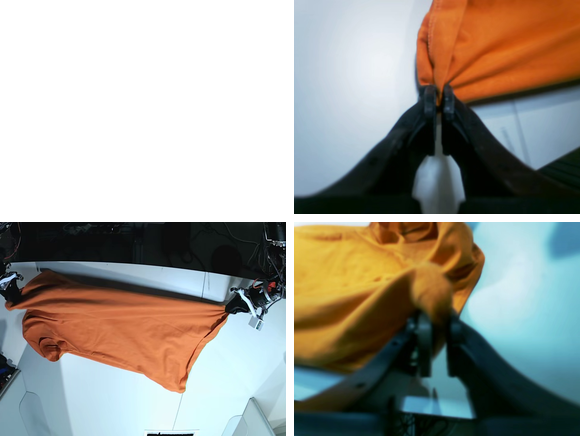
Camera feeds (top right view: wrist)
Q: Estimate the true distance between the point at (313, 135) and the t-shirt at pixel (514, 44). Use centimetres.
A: 18.5 centimeters
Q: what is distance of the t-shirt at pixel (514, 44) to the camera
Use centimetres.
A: 15.1 centimeters
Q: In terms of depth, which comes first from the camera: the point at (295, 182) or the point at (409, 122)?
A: the point at (409, 122)
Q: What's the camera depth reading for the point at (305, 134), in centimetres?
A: 11.9 centimeters
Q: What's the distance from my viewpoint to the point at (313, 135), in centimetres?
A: 12.0 centimeters
